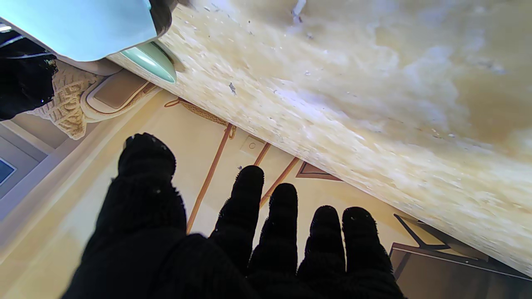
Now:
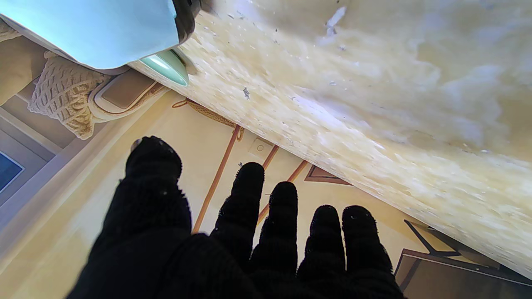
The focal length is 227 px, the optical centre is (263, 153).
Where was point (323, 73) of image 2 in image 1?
[298, 63]
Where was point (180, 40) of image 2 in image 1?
[158, 33]
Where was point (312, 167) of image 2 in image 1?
[303, 163]
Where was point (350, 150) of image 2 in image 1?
[335, 143]
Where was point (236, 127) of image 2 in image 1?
[228, 125]
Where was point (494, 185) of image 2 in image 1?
[467, 171]
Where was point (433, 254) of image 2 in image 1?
[423, 248]
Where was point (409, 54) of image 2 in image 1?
[368, 39]
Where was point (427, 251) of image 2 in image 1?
[417, 245]
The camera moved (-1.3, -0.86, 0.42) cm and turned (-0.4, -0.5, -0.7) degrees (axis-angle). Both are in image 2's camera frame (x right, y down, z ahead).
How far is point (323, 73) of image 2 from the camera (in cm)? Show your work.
In image 1: (298, 63)
Lens distortion: small
With the camera's turn undone = (298, 63) rotated by (0.4, 0.5, 0.7) degrees = (301, 61)
Parallax in x = 301 − 323 = -22 px
Pixels from centre = 301 − 263 = 38 px
Depth = (focal length × move right − pixels from centre × move ahead) / parallax = (227 × (-1.3) − 38 × 0.42) / (-22) = (-295.1 − 15.96) / (-22) = -311.06 / (-22) = 14.1 cm
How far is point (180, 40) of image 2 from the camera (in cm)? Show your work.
In image 1: (158, 33)
Lens distortion: small
With the camera's turn undone = (158, 33) rotated by (0.4, 0.5, 0.7) degrees = (161, 30)
Parallax in x = 161 − 180 = -19 px
Pixels from centre = 161 − 263 = -102 px
Depth = (focal length × move right − pixels from centre × move ahead) / parallax = (227 × (-1.3) − (-102) × 0.42) / (-19) = (-295.1 − (-42.84)) / (-19) = -252.26 / (-19) = 13.3 cm
